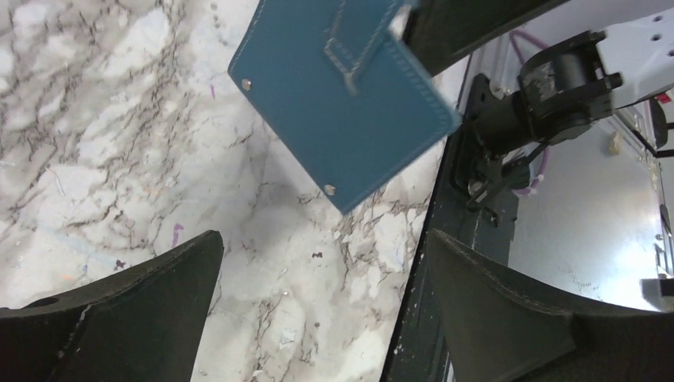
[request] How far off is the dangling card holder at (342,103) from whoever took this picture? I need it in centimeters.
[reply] 14.9 centimeters
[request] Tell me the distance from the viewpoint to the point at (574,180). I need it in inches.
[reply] 21.4 inches
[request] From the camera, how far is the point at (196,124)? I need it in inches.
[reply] 10.2 inches
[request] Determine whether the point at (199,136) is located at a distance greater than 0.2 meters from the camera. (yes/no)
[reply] Yes
